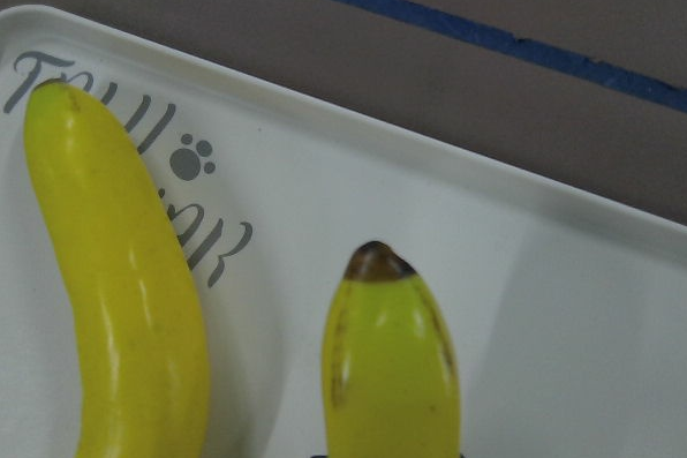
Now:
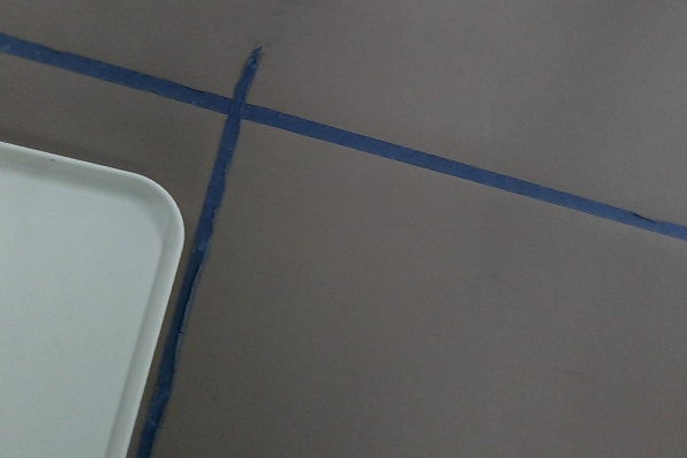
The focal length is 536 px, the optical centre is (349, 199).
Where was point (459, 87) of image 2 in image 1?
out of view
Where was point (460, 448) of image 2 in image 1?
out of view
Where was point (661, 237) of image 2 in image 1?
out of view
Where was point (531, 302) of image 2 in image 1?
out of view
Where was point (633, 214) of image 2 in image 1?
out of view
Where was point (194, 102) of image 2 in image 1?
out of view
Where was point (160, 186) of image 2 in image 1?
out of view
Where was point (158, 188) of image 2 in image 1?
out of view
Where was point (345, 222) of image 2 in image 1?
out of view
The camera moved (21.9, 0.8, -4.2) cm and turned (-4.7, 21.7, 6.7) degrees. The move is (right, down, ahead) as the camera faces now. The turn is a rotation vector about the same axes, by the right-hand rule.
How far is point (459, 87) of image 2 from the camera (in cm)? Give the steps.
In image 1: out of view, so can't triangulate
Depth ≈ 35.9 cm
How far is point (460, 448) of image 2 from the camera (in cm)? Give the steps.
In image 1: out of view, so can't triangulate
Depth ≈ 33.9 cm
